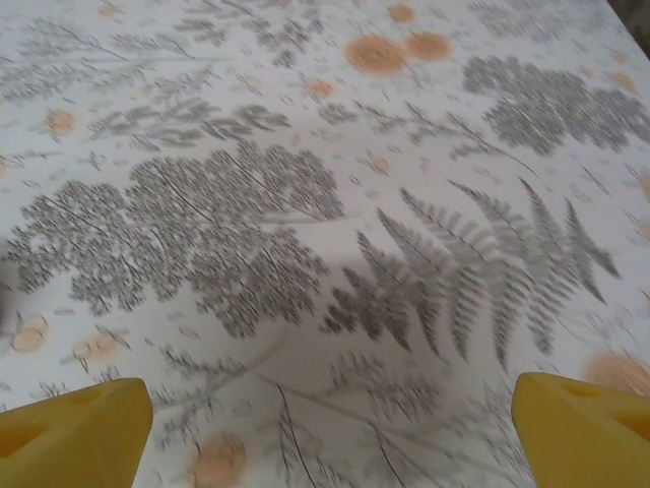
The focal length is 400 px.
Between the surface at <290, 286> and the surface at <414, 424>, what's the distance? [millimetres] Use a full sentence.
The Euclidean distance from the surface at <290, 286> to the surface at <414, 424> measures 78 mm.

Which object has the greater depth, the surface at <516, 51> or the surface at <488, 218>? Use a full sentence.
As for the surface at <516, 51> and the surface at <488, 218>, the farther away is the surface at <516, 51>.

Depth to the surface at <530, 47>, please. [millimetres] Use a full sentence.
The surface at <530, 47> lies at roughly 289 mm from the camera.

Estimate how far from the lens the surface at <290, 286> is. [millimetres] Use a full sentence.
The surface at <290, 286> sits 181 mm from the camera.

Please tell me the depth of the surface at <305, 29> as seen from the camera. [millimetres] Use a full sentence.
From where the picture was taken, the surface at <305, 29> is about 271 mm away.

